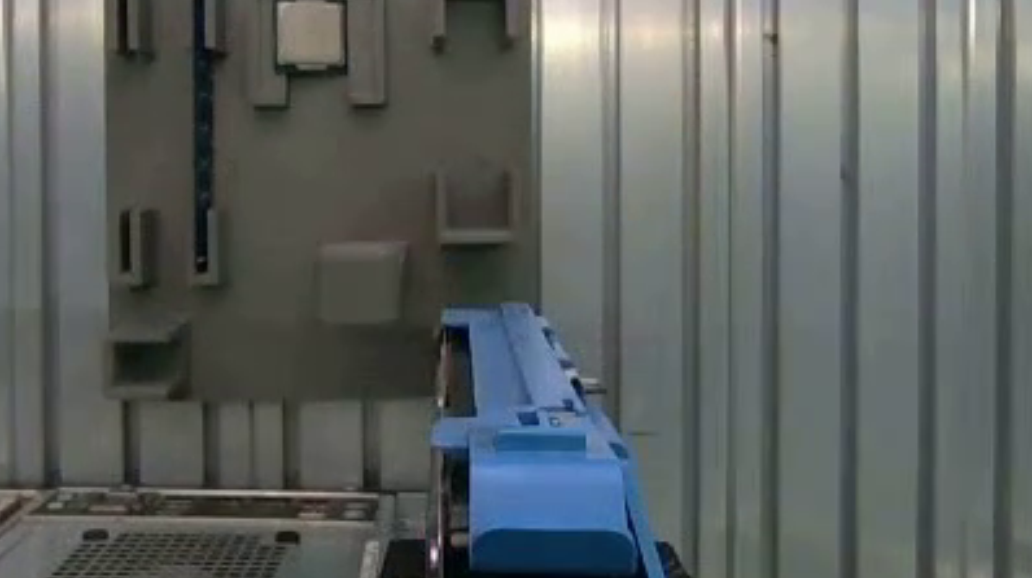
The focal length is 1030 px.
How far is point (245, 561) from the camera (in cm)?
41.0
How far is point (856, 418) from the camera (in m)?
0.516
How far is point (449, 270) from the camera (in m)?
0.504
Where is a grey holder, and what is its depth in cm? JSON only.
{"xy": [320, 146], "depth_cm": 50.3}
